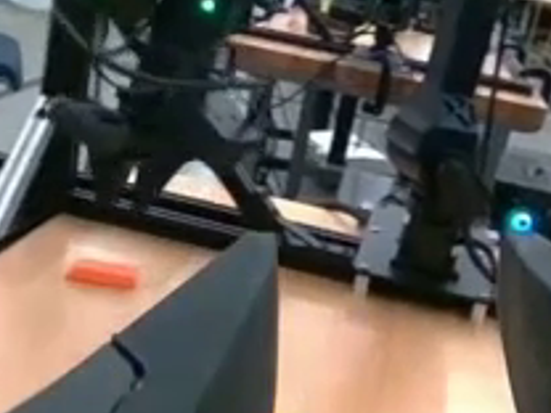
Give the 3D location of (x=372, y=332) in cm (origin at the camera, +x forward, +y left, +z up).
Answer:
(70.1, -7.9, -9.9)

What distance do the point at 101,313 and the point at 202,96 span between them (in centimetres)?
17.9

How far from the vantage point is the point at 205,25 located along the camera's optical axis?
2.085 ft

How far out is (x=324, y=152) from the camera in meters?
3.472

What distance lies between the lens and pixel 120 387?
0.068m

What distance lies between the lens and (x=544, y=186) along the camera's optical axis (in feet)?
8.731

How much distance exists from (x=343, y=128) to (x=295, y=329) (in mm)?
2751

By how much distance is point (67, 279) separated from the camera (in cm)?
69.9

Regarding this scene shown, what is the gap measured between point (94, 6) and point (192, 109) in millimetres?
106

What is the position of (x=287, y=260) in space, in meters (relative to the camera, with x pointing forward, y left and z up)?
(0.794, -0.012, -0.047)

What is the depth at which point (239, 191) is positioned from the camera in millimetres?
786

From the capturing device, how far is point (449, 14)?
28.66 inches

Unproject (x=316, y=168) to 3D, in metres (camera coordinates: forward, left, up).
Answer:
(3.365, -0.165, 0.157)

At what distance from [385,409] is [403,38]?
5.833ft

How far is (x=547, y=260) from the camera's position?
3.68 inches

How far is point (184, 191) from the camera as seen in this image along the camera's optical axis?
90.3cm
